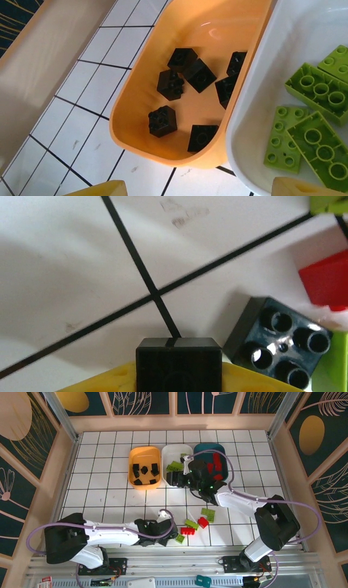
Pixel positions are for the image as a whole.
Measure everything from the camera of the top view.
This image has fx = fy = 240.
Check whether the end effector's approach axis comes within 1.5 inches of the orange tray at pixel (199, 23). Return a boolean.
true

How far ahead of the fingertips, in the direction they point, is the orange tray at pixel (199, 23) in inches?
around 13 inches

